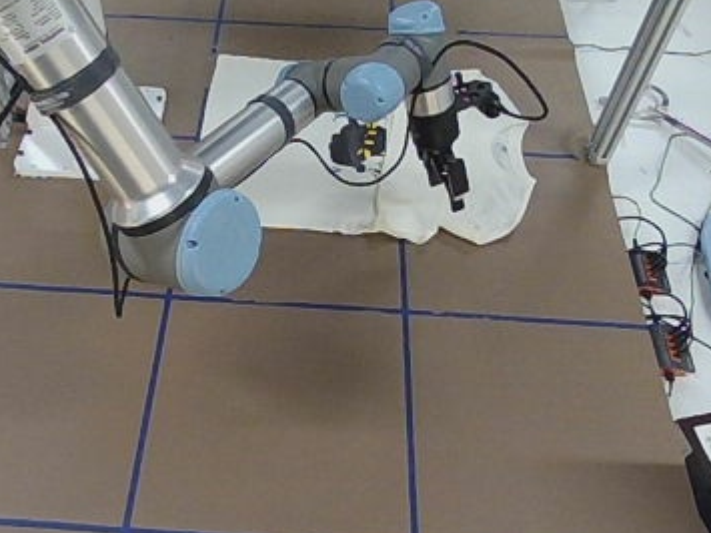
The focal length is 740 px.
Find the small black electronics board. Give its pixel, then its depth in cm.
(649, 265), 137.3 cm
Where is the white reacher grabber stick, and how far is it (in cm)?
(653, 101), 170.9 cm
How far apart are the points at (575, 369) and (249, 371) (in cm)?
51.8
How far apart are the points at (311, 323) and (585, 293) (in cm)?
47.4
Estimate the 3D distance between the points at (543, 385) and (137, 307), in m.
0.67
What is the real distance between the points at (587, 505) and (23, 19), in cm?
93.2
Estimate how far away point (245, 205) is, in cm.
79.3
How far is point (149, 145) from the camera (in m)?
0.73
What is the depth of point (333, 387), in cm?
115.1
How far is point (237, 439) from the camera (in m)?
1.10
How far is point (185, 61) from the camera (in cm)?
162.8
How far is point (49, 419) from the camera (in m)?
1.12
